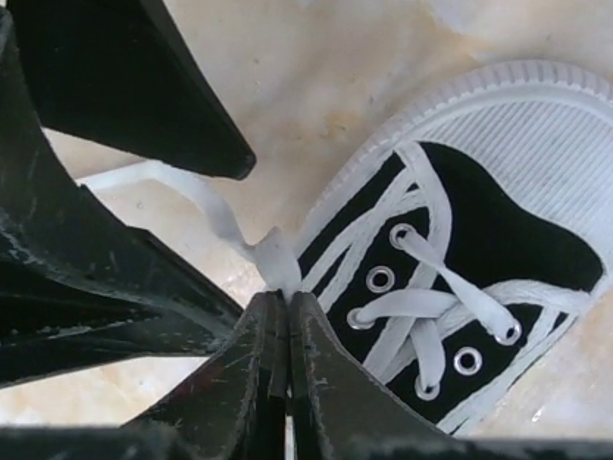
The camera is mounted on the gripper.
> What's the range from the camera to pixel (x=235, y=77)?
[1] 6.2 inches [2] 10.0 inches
2
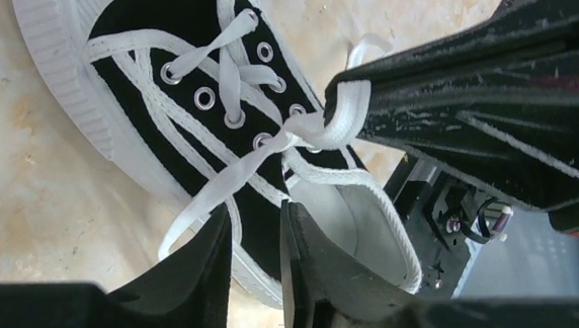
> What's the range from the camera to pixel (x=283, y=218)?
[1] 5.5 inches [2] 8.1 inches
1
